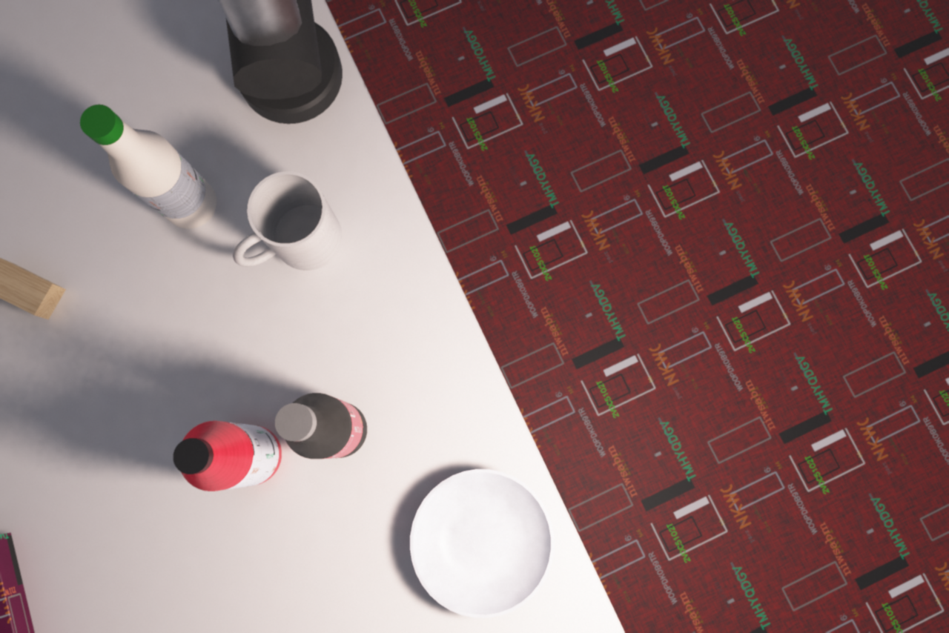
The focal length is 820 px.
What's the depth to point (259, 437)? Tell me briefly.
The photo places point (259, 437) at a depth of 80.2 cm.

Tell me the distance between the camera and the mug near (291, 221). Answer in a sentence.
The photo places the mug near (291, 221) at a depth of 91.5 cm.

distance camera the bottle near (227, 456)
Answer in a sentence.
The camera sees the bottle near (227, 456) at a depth of 72.0 cm.

At what distance from the camera does point (118, 36) appear? Tell me briefly.
Point (118, 36) appears at a camera distance of 95.4 cm.

